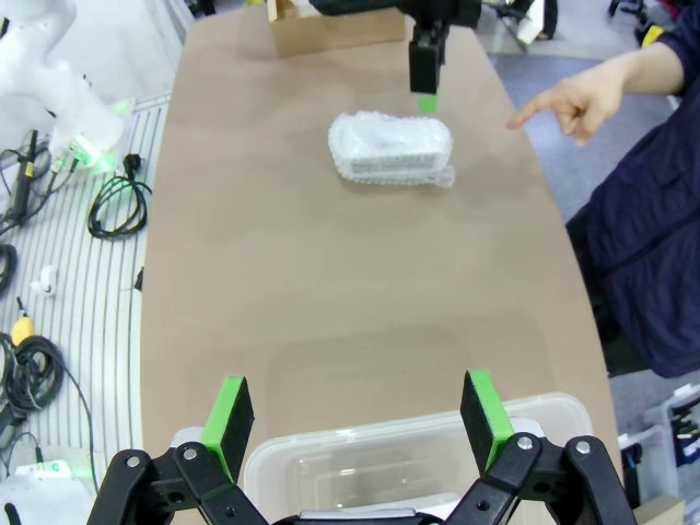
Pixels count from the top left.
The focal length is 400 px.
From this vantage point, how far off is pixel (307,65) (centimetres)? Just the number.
65.3

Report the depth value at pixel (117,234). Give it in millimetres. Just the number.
690

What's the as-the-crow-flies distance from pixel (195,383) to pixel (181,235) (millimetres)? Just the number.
213

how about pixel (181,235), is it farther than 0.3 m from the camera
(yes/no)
yes

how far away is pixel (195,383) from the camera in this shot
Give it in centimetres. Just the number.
45.8

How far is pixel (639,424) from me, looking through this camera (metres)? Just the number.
1.148

